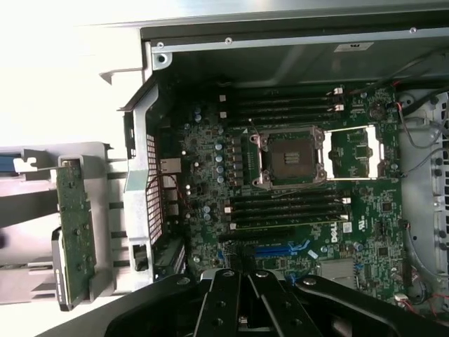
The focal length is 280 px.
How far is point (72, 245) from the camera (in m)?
0.30
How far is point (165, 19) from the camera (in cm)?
19.7
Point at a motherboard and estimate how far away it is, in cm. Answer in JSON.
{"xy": [281, 182], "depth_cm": 35.2}
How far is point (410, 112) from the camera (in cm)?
36.9
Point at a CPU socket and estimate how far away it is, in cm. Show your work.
Location: (289, 152)
Edge pixels: (258, 160), (322, 156)
Apparent span = √((322 − 258)² + (160 − 156)²) = 64 px
Actual span ≈ 8.2 cm
Depth = focal length × actual span ÷ apparent span = 280 × 8.2 ÷ 64 = 35.9 cm
